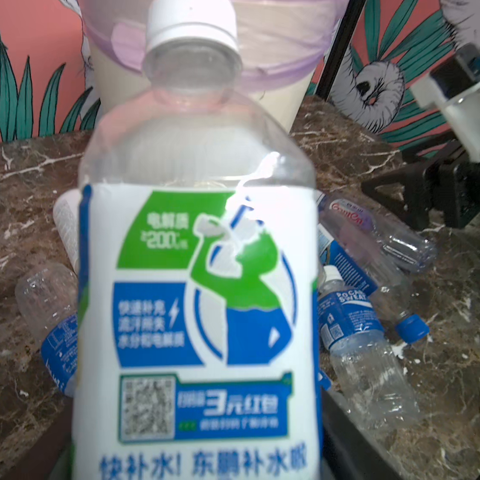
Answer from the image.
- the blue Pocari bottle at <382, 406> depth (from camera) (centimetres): 27.5
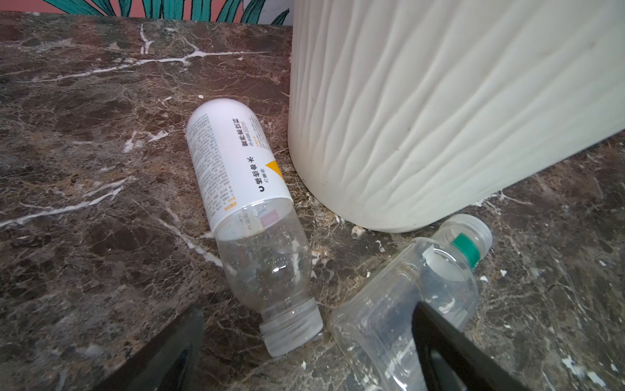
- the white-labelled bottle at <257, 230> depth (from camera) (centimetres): 14.9
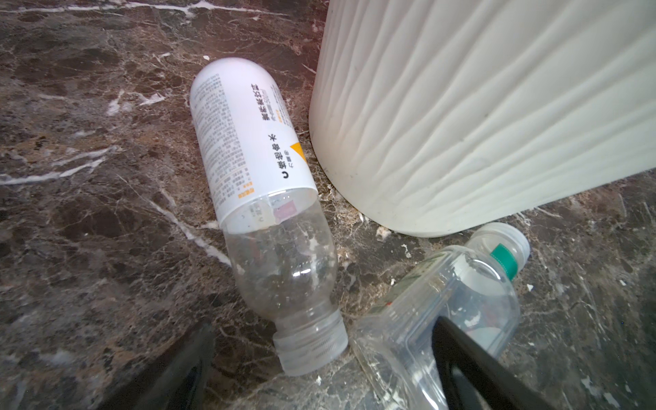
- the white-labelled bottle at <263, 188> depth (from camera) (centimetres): 12.6
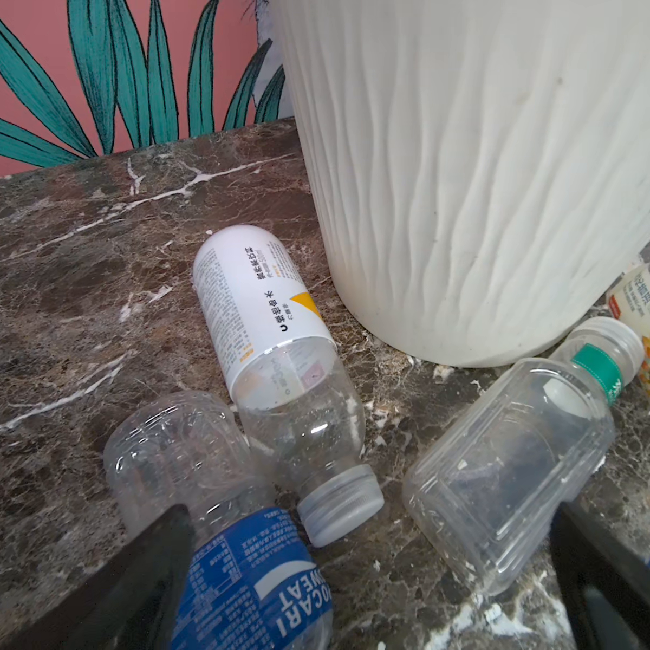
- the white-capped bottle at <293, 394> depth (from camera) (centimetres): 19.0
